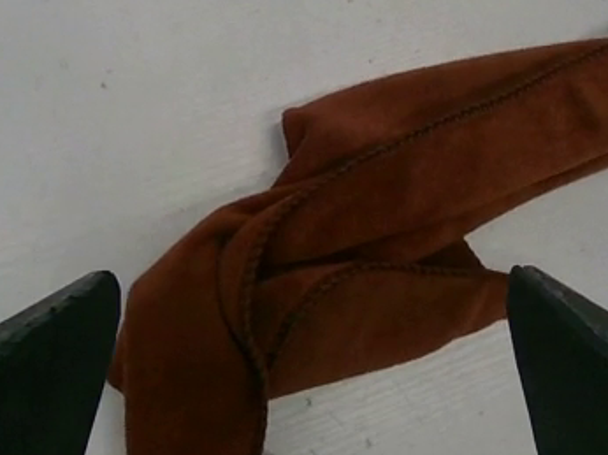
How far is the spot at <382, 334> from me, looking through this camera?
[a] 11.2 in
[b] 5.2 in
[a]
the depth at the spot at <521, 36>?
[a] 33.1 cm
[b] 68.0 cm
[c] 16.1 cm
[a]
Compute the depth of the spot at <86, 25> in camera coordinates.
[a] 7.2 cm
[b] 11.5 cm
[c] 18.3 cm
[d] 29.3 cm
[d]
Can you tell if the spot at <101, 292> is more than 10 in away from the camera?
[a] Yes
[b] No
[b]
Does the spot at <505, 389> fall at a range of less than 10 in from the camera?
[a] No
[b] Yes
[a]
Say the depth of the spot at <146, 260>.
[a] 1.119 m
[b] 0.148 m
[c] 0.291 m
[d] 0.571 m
[c]
